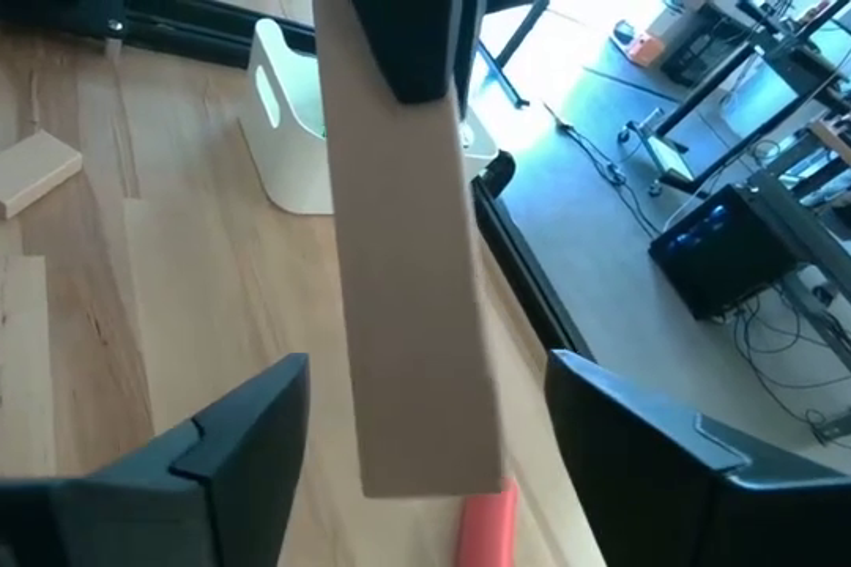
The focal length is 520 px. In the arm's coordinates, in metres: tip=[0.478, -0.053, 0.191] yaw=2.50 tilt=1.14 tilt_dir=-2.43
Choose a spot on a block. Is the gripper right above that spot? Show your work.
Block: pixel (407, 270)
Going straight down, the gripper lands at: (436, 371)
Gap right in the image ~ -0.013 m
Gap up in the image ~ 0.015 m
Image right, in the arm's axes = (cos(yaw), sin(yaw)) = (cos(2.50), sin(2.50)) = (-0.801, 0.598)
Image up, in the arm's axes = (-sin(yaw), cos(yaw)) = (-0.598, -0.801)
Move = gap right * image right + gap up * image up = -0.013 * (-0.801, 0.598) + 0.015 * (-0.598, -0.801) = (0.001, -0.020) m
New position = tip + move = (0.478, -0.053) + (0.001, -0.020) = (0.479, -0.073) m
Length of the move = sqrt(0.001**2 + (-0.020)**2) = 0.02002 m
Lined up (within 0.02 m)? 0.02002 >= 0.02, so no
